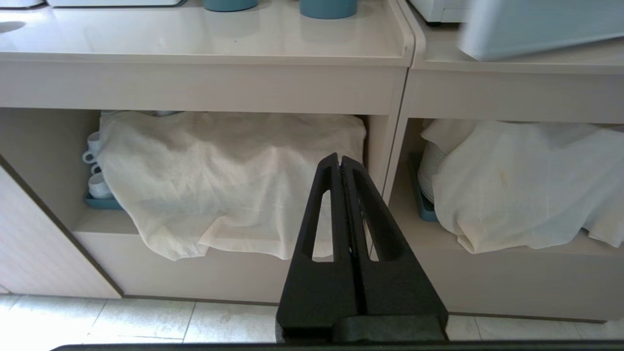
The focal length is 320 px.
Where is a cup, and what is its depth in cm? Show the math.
Pixel: (89, 155)
Edges: (87, 163), (97, 131)
Size in pixels = sqrt((97 - 87)^2 + (163 - 131)^2) = 34 px
True size ≈ 9.7 cm
Depth = focal length * true size / size in pixels = 320 * 9.7 / 34 = 91.3 cm
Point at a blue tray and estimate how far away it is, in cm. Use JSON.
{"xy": [425, 206], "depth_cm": 87.6}
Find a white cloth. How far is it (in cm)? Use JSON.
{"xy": [208, 172], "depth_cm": 80.3}
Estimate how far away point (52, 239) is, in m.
0.86
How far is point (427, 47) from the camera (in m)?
0.51
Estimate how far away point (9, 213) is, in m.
0.79
